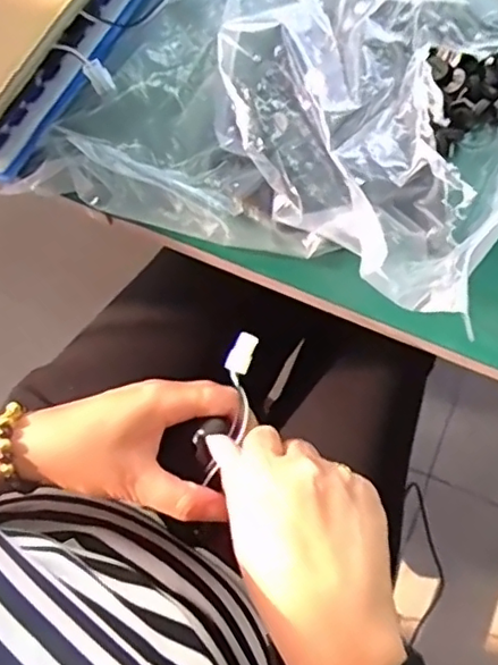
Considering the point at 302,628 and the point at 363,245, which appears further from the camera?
the point at 363,245

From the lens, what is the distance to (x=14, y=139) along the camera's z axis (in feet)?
1.380

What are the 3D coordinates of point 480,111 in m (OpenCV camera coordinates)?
(0.152, -0.145, 0.432)

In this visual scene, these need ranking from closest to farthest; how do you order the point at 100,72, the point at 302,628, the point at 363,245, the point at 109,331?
the point at 302,628 → the point at 363,245 → the point at 100,72 → the point at 109,331

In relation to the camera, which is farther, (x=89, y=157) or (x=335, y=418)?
(x=335, y=418)

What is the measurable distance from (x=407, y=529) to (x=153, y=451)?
79.8 centimetres

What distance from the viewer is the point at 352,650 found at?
30.9 centimetres

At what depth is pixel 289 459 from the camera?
1.181 ft

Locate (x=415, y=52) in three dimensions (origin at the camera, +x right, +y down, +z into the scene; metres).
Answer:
(0.091, -0.152, 0.355)

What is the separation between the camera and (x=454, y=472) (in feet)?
3.721

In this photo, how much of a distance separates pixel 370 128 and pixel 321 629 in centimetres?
24.6

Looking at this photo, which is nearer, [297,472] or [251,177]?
[297,472]

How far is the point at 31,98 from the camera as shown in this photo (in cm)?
43.3

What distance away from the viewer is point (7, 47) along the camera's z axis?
429 millimetres

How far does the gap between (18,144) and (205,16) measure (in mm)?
149

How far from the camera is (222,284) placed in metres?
0.520

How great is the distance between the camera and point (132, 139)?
0.420 metres

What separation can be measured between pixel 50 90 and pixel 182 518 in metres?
0.285

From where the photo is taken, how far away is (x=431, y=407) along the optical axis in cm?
114.0

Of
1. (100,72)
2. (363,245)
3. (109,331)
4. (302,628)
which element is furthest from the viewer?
(109,331)

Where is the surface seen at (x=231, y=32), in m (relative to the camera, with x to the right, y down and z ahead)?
(-0.010, -0.181, 0.395)

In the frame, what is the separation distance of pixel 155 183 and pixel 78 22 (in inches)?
4.93

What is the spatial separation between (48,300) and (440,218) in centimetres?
166.9
